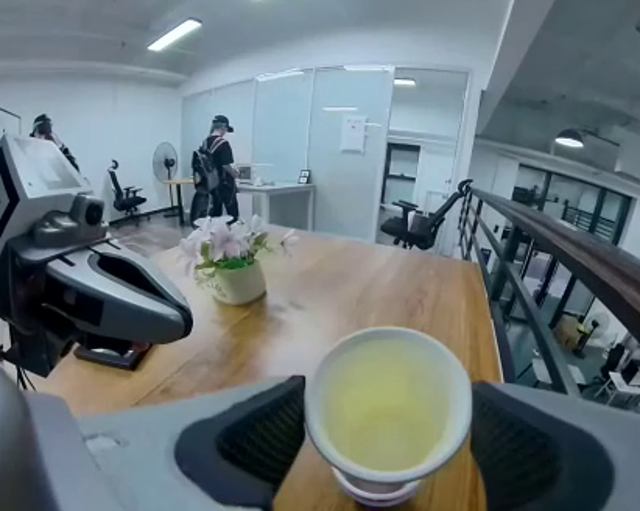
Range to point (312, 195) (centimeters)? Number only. 351.4
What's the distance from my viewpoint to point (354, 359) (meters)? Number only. 0.103
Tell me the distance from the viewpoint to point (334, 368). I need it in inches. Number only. 4.0
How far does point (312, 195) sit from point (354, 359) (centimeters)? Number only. 354.0
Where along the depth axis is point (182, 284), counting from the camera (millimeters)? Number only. 586
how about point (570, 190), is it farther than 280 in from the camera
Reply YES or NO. NO
